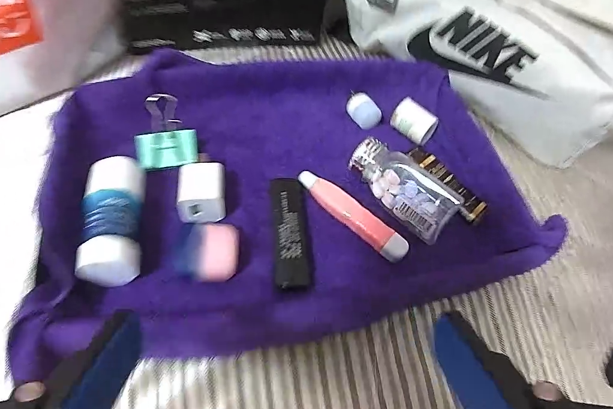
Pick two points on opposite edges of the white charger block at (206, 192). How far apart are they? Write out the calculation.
Real size ≈ 2.9 cm
Opposite edges: (177, 192), (224, 192)
Apparent size = 224 − 177 = 47 px
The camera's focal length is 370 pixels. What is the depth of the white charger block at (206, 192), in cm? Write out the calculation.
Depth = focal length × real size ÷ apparent size = 370 × 2.9 ÷ 47 = 22.8 cm
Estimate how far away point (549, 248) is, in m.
0.220
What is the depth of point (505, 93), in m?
0.289
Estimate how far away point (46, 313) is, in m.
0.162
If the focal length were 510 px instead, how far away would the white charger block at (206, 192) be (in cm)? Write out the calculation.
Depth = focal length × real size ÷ apparent size = 510 × 2.9 ÷ 47 = 31.5 cm
